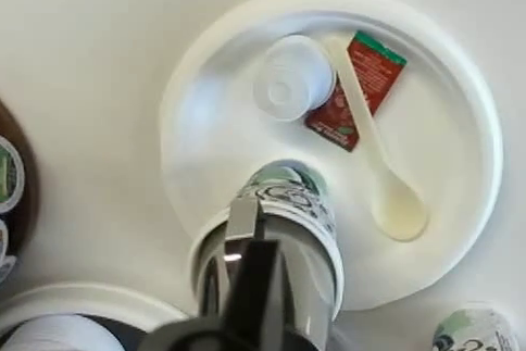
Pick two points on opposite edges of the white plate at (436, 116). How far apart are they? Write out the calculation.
True span ≈ 22.4 cm
Edge pixels: (179, 63), (489, 213)
Span in pixels = sqrt((489 - 179)^2 + (213 - 63)^2) = 344 px
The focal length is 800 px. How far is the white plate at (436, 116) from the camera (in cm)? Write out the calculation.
Distance from the camera = focal length * true span / span in pixels = 800 * 22.4 / 344 = 52.1 cm
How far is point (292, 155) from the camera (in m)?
0.539
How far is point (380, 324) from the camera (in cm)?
59.1
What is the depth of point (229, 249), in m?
0.397
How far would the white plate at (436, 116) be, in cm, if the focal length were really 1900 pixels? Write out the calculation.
Distance from the camera = focal length * true span / span in pixels = 1900 * 22.4 / 344 = 123.7 cm
